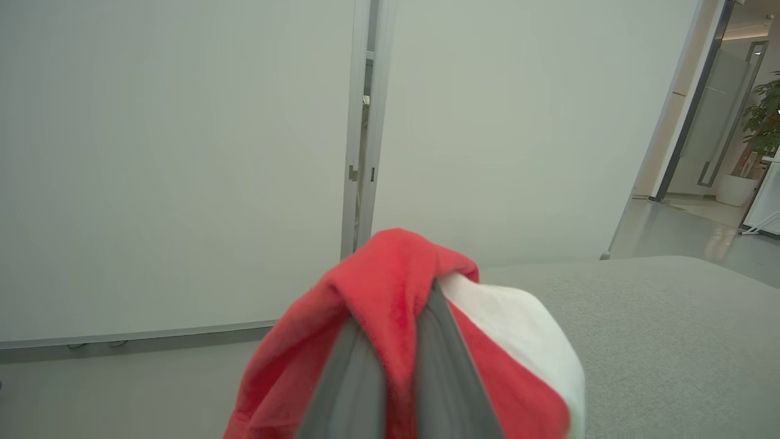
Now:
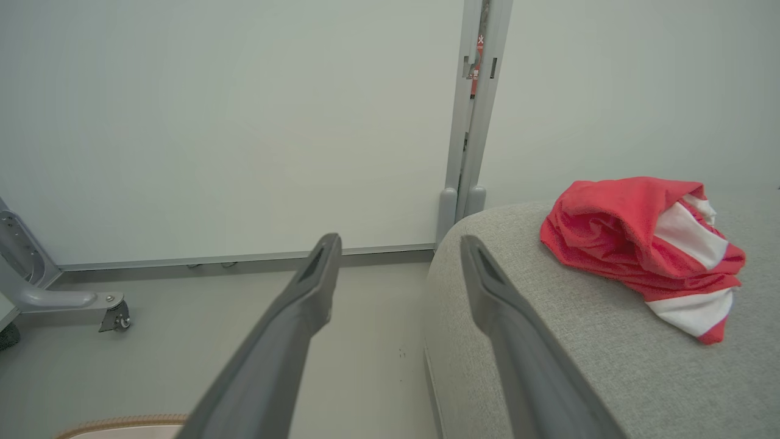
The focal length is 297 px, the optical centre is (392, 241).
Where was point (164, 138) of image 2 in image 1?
[70, 216]
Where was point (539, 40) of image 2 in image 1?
[403, 159]
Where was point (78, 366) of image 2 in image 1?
out of view
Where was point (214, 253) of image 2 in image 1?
[104, 329]
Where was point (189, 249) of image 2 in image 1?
[76, 325]
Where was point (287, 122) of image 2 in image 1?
[196, 207]
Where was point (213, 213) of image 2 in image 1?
[110, 287]
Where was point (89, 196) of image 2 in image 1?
out of view
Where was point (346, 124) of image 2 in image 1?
[251, 211]
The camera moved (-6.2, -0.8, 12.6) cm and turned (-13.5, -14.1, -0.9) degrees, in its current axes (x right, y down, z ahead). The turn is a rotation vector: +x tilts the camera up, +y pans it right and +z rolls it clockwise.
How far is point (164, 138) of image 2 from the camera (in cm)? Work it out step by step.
Match in image 1: (70, 216)
Lens distortion: too large to triangulate
Depth by eye ≈ 56.2 cm
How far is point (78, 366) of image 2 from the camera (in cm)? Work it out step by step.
Match in image 1: out of view, so can't triangulate
Depth by eye ≈ 57.3 cm
